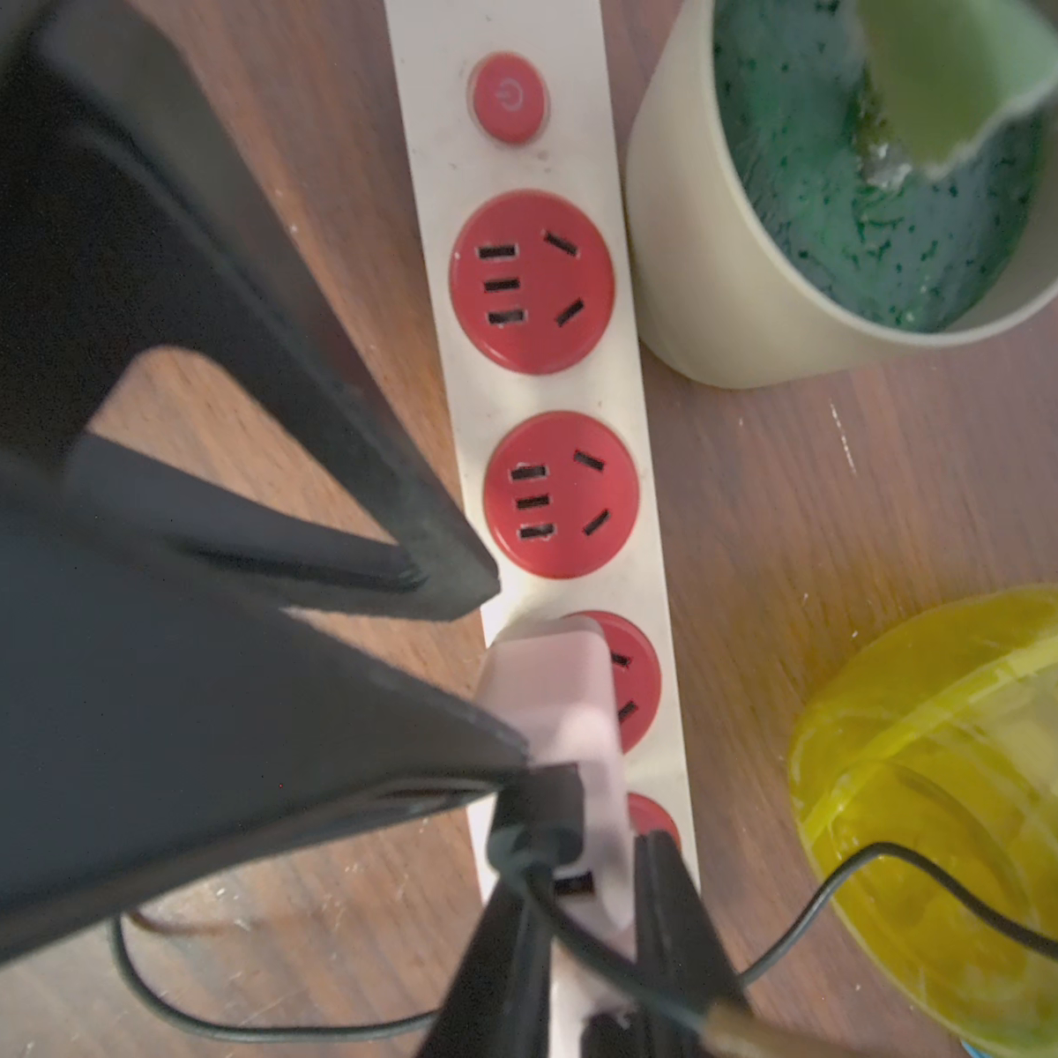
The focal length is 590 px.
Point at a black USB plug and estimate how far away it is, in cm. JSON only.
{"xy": [543, 811], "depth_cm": 8.2}
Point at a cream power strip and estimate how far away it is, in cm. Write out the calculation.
Location: (432, 163)
Edge pixels: (456, 449), (647, 427)
Span in the image = sqrt((647 - 456)**2 + (449 - 427)**2) = 192 px
Physical span ~ 4.4 cm
Depth = focal length * physical span / span in the image = 590 * 4.4 / 192 = 13.5 cm
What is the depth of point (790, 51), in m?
0.11
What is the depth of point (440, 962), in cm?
17.7
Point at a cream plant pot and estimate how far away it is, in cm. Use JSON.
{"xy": [705, 311], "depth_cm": 13.1}
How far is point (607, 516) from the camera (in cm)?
13.7
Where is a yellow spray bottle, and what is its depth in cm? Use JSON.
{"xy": [1026, 825], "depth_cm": 11.3}
